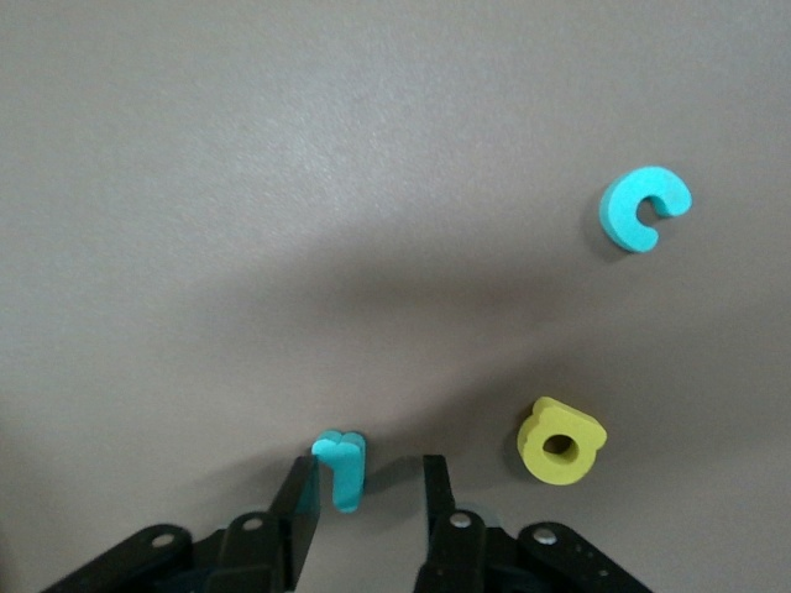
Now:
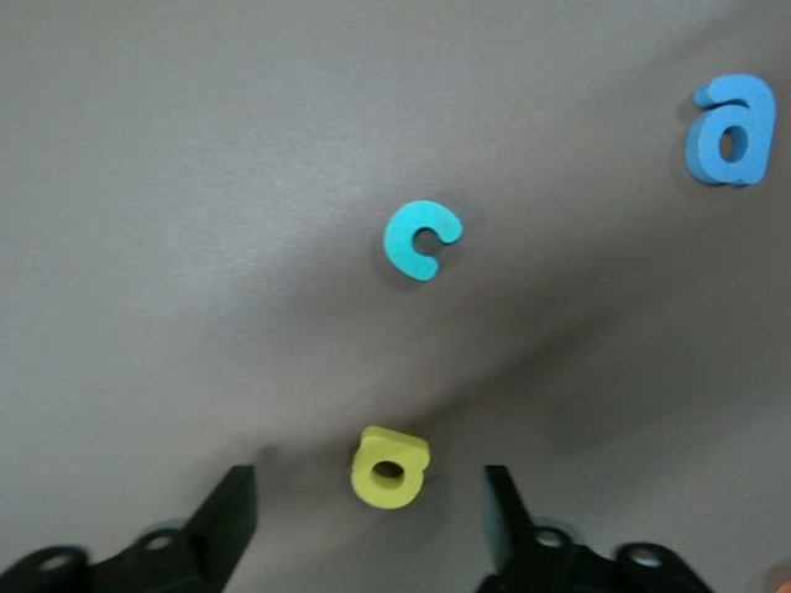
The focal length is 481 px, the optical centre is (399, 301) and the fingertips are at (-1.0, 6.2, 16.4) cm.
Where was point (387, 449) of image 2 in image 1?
[563, 422]
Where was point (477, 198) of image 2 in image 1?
[713, 171]
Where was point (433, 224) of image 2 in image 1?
[662, 193]
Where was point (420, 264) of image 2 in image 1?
[641, 235]
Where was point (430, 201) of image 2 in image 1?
[664, 169]
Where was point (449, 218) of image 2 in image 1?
[680, 188]
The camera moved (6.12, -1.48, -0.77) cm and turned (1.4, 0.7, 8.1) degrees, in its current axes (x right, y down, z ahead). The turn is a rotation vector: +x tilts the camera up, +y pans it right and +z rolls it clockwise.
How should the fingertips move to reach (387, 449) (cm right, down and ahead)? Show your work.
Same point in image 1: (563, 422)
Lens distortion: small
With the camera's turn undone = (563, 422) rotated by (-1.4, -0.7, -8.1) degrees = (574, 410)
Parallax in x = 574 - 387 = 187 px
Pixels from centre = 574 - 399 = 175 px
Depth = (focal length * move right - pixels from centre * move ahead) / parallax = (481 * 6.12 - 175 * (-0.77)) / 187 = (2943.72 - (-134.75)) / 187 = 3078.47 / 187 = 16.5 cm
Right of the camera = (x - centre x) * depth / focal length = (387 - 399) * 16.5 / 481 = -0.4 cm
Down from the camera = (y - centre y) * depth / focal length = (449 - 301) * 16.5 / 481 = 5.1 cm
From the fingertips = (right, down, depth) - fingertips = (-0.4, 5.1, 16.5) - (-1.0, 6.2, 16.4) = (0.6, -1.1, 0.1) cm
Would closing now pinch that exact spot? maybe
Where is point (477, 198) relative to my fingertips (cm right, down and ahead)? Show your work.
Same point in image 1: (713, 171)
Lens distortion: small
With the camera's turn undone = (713, 171) rotated by (-1.4, -0.7, -8.1) degrees = (682, 143)
Parallax in x = 682 - 477 = 205 px
Pixels from centre = 682 - 399 = 283 px
Depth = (focal length * move right - pixels from centre * move ahead) / parallax = (481 * 6.12 - 283 * (-0.77)) / 205 = (2943.72 - (-217.91)) / 205 = 3161.63 / 205 = 15.4 cm
Right of the camera = (x - centre x) * depth / focal length = (477 - 399) * 15.4 / 481 = 2.5 cm
Down from the camera = (y - centre y) * depth / focal length = (198 - 301) * 15.4 / 481 = -3.3 cm
From the fingertips = (right, down, depth) - fingertips = (2.5, -3.3, 15.4) - (-1.0, 6.2, 16.4) = (3.5, -9.5, -1.0) cm
Would closing now pinch that exact spot? no
